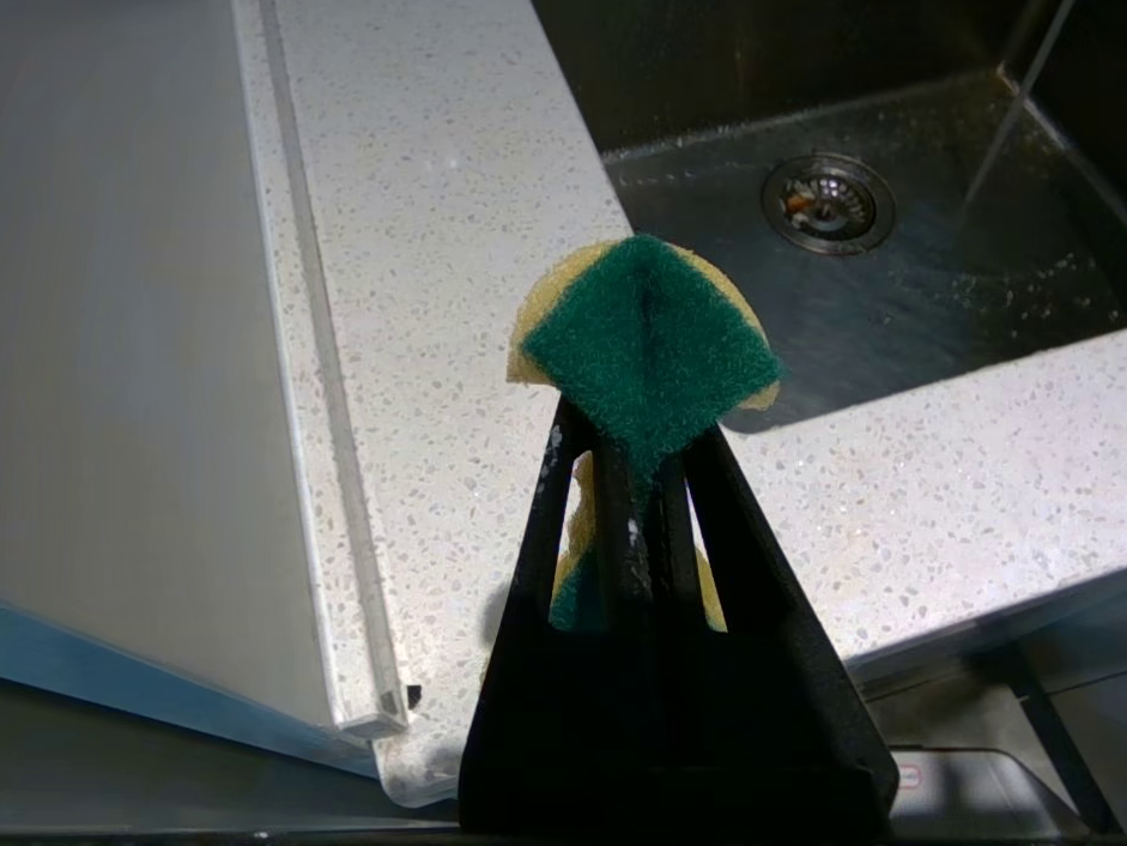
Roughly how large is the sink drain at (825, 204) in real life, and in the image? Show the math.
Actual span ≈ 11.6 cm
Edge pixels: (763, 204), (892, 204)
Span in pixels = 892 - 763 = 129 px
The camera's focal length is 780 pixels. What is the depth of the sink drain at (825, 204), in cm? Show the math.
Distance = focal length · actual span / span in pixels = 780 · 11.6 / 129 = 70.1 cm
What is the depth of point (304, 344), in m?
0.317
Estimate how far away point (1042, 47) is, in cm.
71.6
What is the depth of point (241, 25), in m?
0.395
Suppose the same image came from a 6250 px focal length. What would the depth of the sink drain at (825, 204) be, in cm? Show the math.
Distance = focal length · actual span / span in pixels = 6250 · 11.6 / 129 = 562.0 cm
